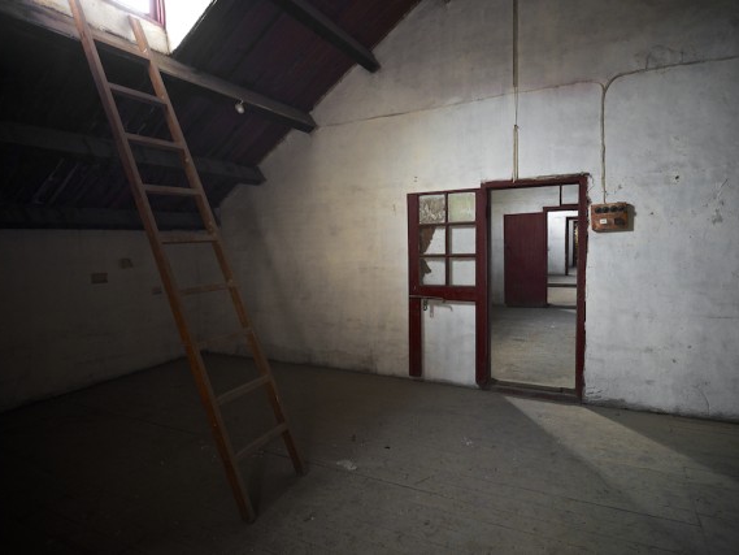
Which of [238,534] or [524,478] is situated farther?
[524,478]

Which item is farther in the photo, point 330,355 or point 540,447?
point 330,355

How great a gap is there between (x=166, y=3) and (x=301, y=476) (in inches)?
152

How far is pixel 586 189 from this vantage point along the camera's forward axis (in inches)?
141

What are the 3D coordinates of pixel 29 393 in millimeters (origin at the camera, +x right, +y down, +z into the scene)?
(-3504, 1191, 4217)

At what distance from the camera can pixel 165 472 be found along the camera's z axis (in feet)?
9.45

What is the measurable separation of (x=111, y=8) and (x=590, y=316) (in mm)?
4591

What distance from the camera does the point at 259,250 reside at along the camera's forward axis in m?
5.46

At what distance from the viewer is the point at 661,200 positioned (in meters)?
3.36

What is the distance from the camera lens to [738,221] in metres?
3.16

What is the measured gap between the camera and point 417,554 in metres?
2.03

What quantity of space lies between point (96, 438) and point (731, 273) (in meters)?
5.42

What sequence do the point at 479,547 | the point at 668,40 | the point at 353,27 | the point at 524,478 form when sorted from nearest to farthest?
the point at 479,547 → the point at 524,478 → the point at 668,40 → the point at 353,27

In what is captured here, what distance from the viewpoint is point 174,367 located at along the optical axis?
5330 millimetres

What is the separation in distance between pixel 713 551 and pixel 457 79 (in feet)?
13.2

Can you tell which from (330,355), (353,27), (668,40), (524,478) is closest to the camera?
(524,478)

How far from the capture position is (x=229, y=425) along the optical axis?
357 centimetres

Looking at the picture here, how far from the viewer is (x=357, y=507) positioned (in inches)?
95.1

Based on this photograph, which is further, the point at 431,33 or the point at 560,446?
the point at 431,33

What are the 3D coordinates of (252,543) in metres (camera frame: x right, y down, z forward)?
(-0.62, 1.42, 2.15)

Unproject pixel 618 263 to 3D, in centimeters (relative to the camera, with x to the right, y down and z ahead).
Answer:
(223, -13, 354)

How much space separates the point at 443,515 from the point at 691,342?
2.66m

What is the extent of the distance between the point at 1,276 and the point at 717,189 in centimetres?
650
